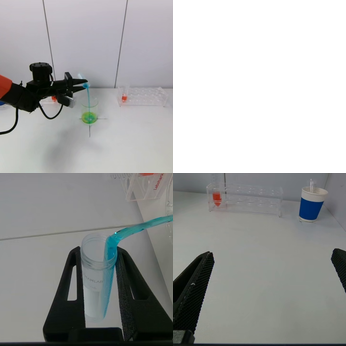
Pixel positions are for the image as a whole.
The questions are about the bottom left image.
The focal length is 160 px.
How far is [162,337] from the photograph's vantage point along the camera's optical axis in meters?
0.064

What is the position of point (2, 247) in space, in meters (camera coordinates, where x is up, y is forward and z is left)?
(0.033, 0.433, 0.235)

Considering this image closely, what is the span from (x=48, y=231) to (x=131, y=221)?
0.242 meters

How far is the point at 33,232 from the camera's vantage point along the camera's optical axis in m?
0.446

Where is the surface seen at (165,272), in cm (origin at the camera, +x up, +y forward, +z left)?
(-3.0, 37.0, -18.8)

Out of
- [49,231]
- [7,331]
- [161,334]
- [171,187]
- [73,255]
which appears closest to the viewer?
[161,334]

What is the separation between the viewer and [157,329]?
0.211 feet

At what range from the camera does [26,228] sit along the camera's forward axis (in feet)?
1.479

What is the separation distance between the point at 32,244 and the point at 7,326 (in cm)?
21.2

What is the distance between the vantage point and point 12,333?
1.117 ft

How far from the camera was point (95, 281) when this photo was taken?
12.9 cm

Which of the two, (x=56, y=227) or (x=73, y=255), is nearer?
(x=73, y=255)

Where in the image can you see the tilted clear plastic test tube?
(97, 274)

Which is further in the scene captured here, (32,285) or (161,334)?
(32,285)

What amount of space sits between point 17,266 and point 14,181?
298 mm

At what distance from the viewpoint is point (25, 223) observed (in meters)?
0.457

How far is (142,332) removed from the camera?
6.4cm

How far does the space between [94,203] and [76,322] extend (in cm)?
45.6
